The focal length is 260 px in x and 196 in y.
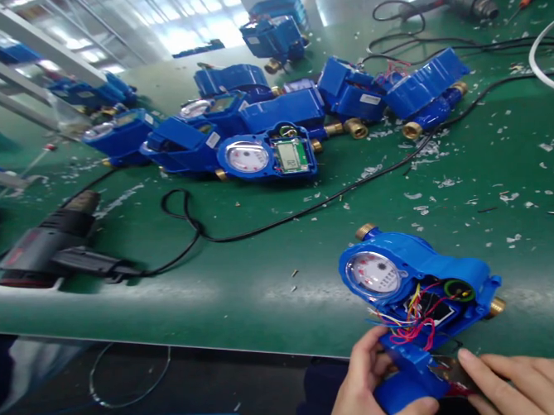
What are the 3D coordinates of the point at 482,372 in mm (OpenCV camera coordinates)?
(139, 158, 133)

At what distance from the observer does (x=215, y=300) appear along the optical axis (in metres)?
0.408

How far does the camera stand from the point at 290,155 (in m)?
0.429

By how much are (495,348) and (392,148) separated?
41.7 cm

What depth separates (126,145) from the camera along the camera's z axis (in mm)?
706

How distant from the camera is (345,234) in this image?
37.0 centimetres

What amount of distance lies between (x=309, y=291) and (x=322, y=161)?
1.021 feet

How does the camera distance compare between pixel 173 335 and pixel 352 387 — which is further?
pixel 173 335

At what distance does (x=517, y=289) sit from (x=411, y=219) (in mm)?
175

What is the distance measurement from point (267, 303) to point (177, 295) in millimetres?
157

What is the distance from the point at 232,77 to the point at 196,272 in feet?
1.731

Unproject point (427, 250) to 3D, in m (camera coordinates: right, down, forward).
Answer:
(0.141, 0.054, 0.219)

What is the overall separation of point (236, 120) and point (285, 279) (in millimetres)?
407

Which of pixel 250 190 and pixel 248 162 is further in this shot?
pixel 250 190

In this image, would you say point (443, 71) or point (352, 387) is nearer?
point (352, 387)

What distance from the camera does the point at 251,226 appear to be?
47.5 cm

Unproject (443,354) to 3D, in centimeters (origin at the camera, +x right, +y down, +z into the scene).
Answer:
(12.3, 15.3, 15.7)

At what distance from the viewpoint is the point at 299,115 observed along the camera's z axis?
480mm

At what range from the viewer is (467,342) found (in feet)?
0.678

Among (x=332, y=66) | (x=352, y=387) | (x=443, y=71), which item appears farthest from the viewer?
(x=332, y=66)

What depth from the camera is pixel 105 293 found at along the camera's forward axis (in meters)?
0.534

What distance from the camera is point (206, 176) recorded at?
2.073 ft

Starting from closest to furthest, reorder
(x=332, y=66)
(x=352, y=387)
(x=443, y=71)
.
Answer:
1. (x=352, y=387)
2. (x=443, y=71)
3. (x=332, y=66)
